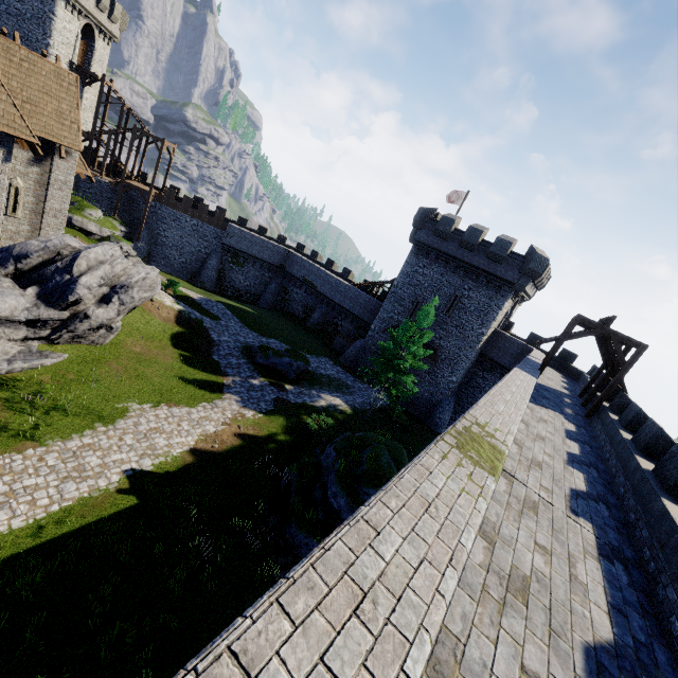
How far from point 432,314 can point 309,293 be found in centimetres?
2286

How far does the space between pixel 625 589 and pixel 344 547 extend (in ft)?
19.9

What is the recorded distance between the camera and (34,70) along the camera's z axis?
619 inches

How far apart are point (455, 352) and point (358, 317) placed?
12.5 meters

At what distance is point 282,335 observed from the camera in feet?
113

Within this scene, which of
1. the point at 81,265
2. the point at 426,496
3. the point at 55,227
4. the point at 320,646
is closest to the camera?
the point at 320,646

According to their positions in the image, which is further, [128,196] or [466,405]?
[128,196]

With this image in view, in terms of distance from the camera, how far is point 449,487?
4152 millimetres

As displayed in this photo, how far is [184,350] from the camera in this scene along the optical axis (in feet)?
78.1

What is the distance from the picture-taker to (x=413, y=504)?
3568 mm

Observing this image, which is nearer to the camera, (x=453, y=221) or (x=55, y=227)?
(x=55, y=227)

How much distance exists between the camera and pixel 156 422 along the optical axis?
16891 mm

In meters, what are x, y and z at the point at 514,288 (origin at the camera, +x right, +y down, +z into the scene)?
(14.02, -4.02, 27.11)

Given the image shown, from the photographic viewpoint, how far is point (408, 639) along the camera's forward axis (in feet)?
7.51

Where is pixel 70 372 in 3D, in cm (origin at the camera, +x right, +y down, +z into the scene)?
(-1318, 164, 1664)

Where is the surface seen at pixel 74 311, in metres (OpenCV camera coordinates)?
(-12.93, -1.32, 16.58)

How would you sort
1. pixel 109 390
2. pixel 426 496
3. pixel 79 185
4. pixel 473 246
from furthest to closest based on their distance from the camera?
pixel 79 185 → pixel 473 246 → pixel 109 390 → pixel 426 496

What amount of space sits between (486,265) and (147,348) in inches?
1032

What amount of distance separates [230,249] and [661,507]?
44.4m

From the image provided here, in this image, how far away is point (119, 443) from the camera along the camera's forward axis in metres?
14.9

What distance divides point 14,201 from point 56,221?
5.86ft

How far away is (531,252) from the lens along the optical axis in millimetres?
26297

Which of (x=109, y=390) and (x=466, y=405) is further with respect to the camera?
(x=466, y=405)
